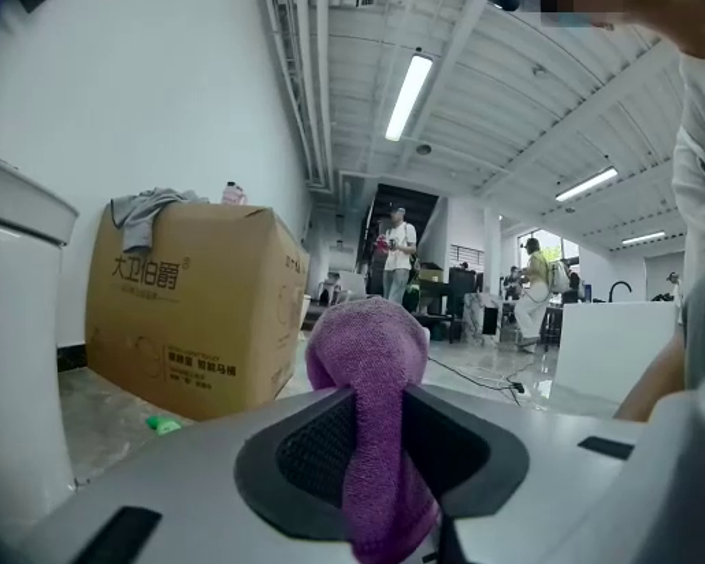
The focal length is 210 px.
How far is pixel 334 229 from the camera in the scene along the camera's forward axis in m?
4.47

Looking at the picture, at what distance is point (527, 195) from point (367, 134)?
3093 mm

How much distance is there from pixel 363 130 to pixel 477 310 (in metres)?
3.10

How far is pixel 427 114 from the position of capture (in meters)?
1.94

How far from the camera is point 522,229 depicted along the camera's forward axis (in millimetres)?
3842

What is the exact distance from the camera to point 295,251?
773 mm

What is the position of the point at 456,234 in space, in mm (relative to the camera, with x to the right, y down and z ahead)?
(1945, -911, 3572)

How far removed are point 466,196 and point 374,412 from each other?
4108mm

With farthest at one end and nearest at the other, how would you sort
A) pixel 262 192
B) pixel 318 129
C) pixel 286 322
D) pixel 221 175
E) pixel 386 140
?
1. pixel 386 140
2. pixel 318 129
3. pixel 262 192
4. pixel 221 175
5. pixel 286 322

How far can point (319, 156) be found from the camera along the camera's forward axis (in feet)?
9.30

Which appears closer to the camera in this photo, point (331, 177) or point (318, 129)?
point (318, 129)

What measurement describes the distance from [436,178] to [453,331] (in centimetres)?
265.2

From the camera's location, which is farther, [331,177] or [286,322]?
[331,177]

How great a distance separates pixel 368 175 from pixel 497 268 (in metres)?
2.79

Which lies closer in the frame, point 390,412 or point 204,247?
point 390,412

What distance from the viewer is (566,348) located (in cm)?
95.8

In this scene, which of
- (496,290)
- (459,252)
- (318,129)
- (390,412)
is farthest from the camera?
(459,252)

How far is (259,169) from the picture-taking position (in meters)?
1.79

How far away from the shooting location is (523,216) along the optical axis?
3.37 metres

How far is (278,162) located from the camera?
2184 mm

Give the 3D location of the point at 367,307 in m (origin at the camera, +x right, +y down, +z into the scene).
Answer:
(0.009, 0.015, 0.123)

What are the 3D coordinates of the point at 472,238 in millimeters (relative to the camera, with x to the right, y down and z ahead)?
(2311, -857, 3576)

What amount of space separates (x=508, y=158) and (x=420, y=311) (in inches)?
109.22
